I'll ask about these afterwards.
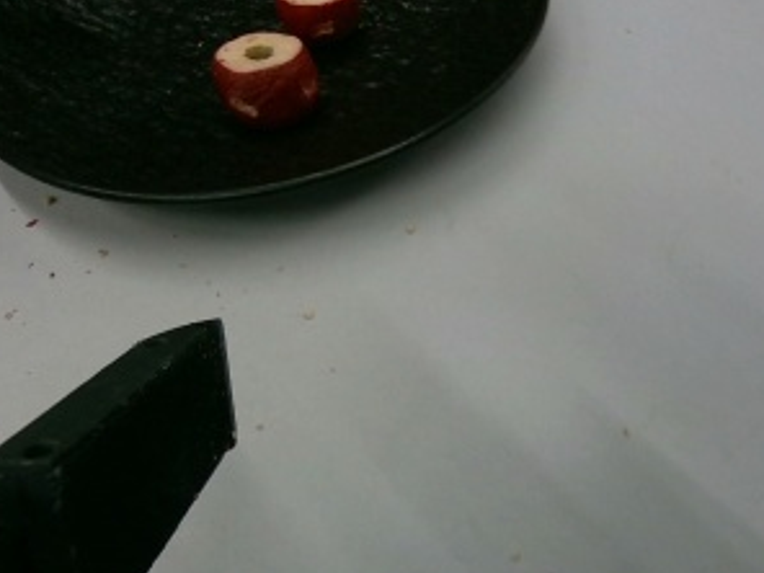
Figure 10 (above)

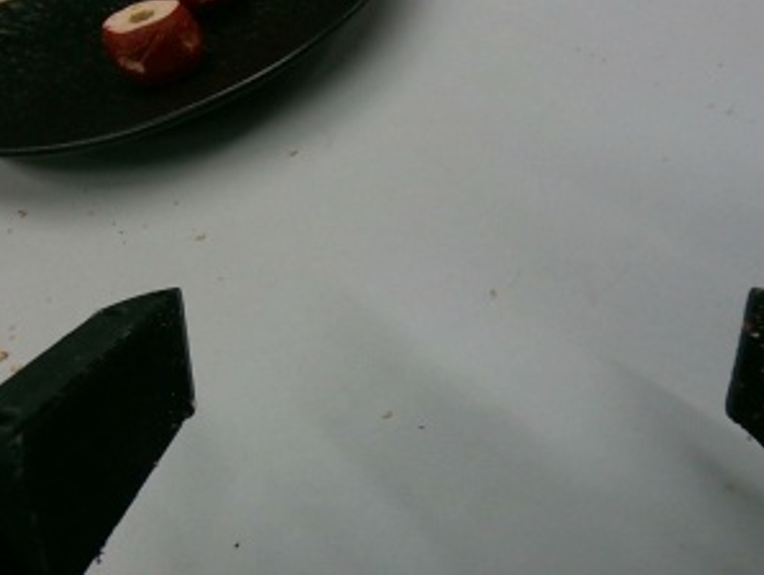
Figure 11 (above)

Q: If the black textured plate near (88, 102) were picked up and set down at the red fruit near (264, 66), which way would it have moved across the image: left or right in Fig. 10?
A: Right
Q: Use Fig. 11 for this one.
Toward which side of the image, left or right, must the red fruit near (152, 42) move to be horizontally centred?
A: Right
